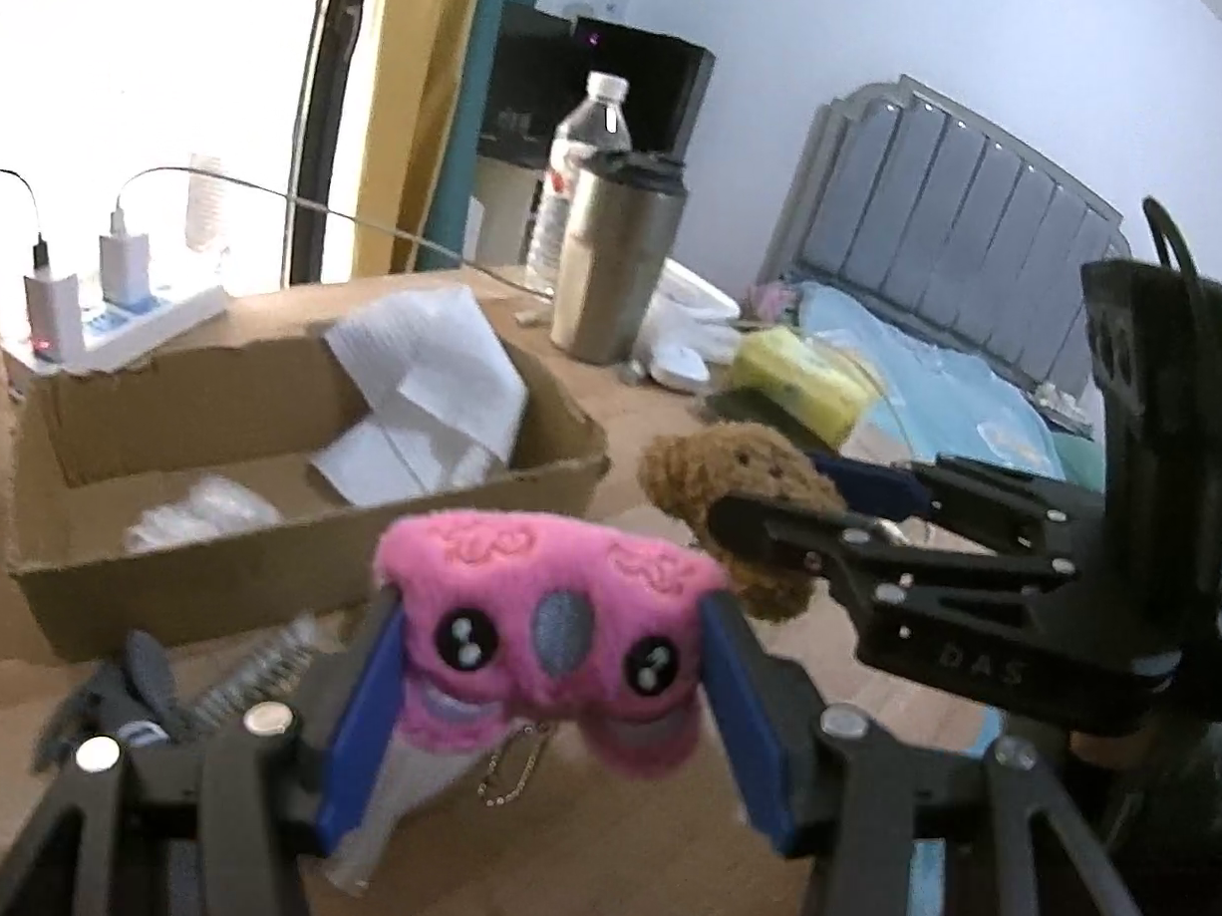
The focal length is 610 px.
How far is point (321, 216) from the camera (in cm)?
122.9
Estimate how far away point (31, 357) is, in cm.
28.9
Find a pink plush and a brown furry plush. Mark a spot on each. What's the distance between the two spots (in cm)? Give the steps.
Pink plush: pixel (530, 614), depth: about 10.9 cm
Brown furry plush: pixel (685, 474), depth: about 19.5 cm
Difference across the image: about 5.2 cm
Depth difference = 19.5 - 10.9 = 8.6 cm
Total distance = sqrt(difference across the image^2 + depth difference^2) = sqrt(5.2^2 + 8.6^2) = 10.0 cm
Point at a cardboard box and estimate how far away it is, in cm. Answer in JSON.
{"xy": [104, 448], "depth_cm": 25.1}
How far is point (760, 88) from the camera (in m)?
1.784
